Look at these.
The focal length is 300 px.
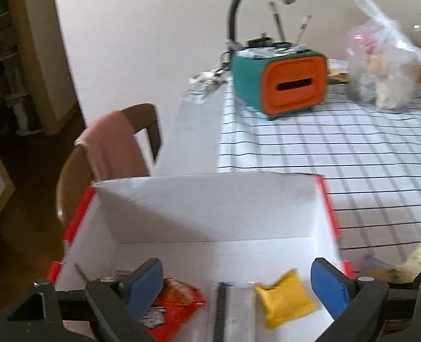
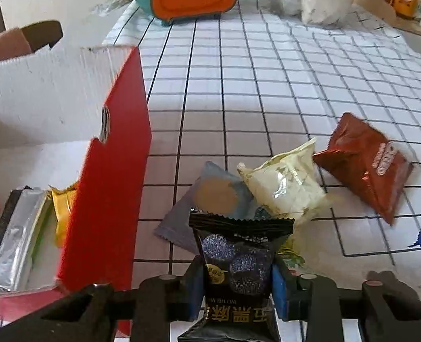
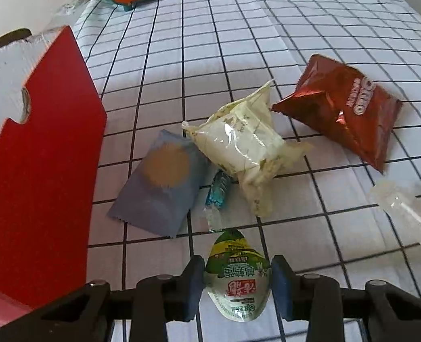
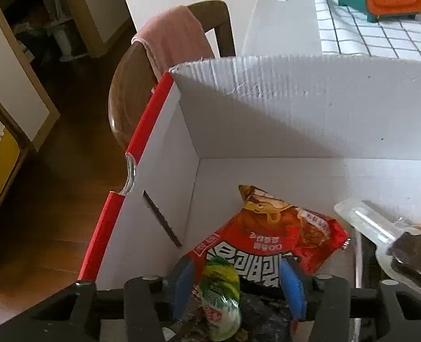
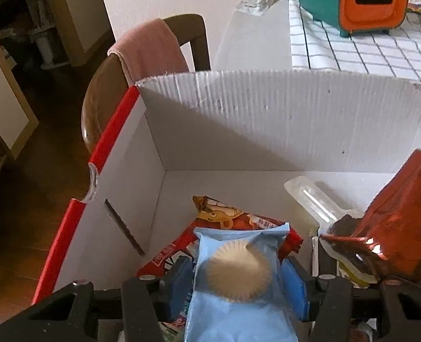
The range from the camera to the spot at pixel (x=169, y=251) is 22.3 cm.
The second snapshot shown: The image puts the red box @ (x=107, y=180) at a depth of 17.7 cm.
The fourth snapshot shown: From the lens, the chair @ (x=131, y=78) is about 45.0 cm away.
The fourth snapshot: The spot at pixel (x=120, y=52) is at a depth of 240.1 cm.
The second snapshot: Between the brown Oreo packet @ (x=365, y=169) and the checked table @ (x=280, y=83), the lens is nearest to the brown Oreo packet.
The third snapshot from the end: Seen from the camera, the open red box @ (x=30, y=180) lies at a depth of 15.0 cm.
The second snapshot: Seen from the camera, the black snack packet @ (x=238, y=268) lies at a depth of 13.2 cm.
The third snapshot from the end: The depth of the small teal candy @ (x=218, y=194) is 20.9 cm.
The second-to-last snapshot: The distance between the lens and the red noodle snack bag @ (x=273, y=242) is 20.0 cm.
